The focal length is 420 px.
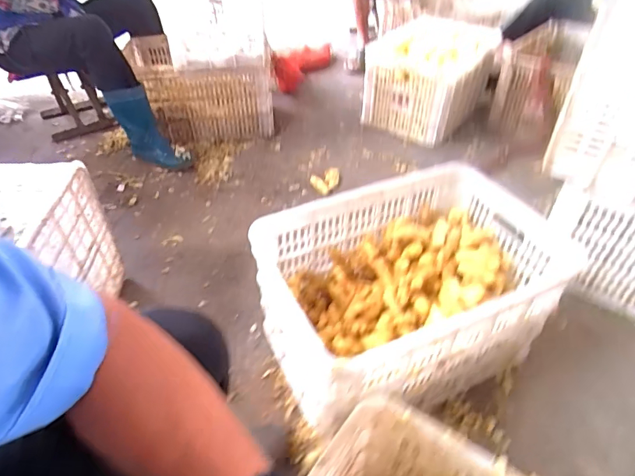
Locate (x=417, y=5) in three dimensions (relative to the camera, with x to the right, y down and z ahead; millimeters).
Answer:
(567, -1319, 2368)

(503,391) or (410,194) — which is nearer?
(503,391)

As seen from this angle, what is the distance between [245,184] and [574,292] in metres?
0.977

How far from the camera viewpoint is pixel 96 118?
5.704ft

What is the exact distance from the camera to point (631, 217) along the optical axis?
2.832 feet

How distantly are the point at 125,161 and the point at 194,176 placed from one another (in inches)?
12.09

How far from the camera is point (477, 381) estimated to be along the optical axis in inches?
33.36

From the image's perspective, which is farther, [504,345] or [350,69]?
[350,69]

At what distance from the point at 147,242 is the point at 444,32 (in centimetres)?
140.1

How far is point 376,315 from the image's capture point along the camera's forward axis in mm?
821

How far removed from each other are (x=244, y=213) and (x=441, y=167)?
1.921 ft

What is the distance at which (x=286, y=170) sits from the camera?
1.578m

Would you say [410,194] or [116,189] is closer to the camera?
[410,194]

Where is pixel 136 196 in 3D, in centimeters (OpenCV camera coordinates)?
(-57.4, -13.3, 132.2)

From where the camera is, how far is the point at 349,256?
96.1 cm

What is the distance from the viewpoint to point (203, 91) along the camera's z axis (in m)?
1.470

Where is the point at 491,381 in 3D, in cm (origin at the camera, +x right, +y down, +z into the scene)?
(35.5, 29.4, 85.5)

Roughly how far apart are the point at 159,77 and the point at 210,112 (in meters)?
0.202

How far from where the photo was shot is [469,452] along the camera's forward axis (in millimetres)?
484

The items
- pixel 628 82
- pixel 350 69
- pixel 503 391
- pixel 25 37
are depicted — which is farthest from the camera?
pixel 350 69

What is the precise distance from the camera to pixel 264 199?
1269mm

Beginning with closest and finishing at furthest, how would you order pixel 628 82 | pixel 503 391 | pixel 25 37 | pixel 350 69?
1. pixel 628 82
2. pixel 503 391
3. pixel 25 37
4. pixel 350 69

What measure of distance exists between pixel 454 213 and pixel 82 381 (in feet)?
2.699
